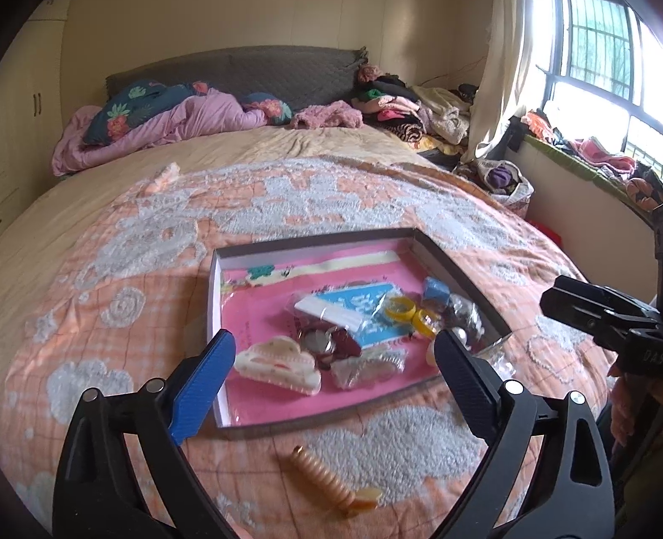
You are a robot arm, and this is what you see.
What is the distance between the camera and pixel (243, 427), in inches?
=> Approx. 6.1in.
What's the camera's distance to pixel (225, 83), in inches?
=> Approx. 55.6in.
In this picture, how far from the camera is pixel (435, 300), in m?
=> Approx. 0.280m.
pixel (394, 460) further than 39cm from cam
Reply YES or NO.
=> NO.
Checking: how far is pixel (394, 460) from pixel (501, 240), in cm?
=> Approx. 46.6cm.
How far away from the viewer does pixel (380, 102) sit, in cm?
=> Approx. 138.1cm.
